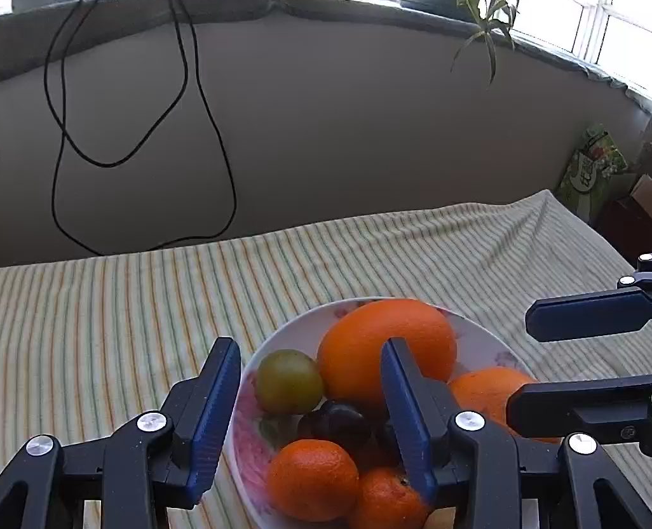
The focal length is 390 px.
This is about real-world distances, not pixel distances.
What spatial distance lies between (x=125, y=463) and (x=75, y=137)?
0.43 m

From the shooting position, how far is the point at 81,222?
1.422 ft

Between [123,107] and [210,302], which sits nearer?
[210,302]

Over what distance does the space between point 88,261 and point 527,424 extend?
30.8 cm

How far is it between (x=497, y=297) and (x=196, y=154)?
0.38 metres

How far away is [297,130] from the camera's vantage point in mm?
486

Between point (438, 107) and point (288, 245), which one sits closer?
point (288, 245)

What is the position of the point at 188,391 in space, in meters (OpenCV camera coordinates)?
(-0.035, 0.033, 0.093)

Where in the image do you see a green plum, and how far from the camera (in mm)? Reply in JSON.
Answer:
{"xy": [288, 381], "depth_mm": 180}

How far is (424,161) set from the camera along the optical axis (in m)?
0.60

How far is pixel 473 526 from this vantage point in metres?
0.05

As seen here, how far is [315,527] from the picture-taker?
14.5 centimetres

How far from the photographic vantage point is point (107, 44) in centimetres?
31.6

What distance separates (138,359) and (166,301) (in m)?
0.05

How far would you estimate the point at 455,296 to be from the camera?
0.31 m

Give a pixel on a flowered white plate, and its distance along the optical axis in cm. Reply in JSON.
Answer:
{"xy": [255, 454], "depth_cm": 16.5}

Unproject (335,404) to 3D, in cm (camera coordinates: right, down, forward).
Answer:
(0.5, 6.4, 17.1)

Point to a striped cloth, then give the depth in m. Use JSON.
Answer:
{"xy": [33, 333], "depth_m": 0.211}

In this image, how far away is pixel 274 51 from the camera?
1.325ft

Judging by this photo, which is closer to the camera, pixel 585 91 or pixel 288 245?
pixel 288 245
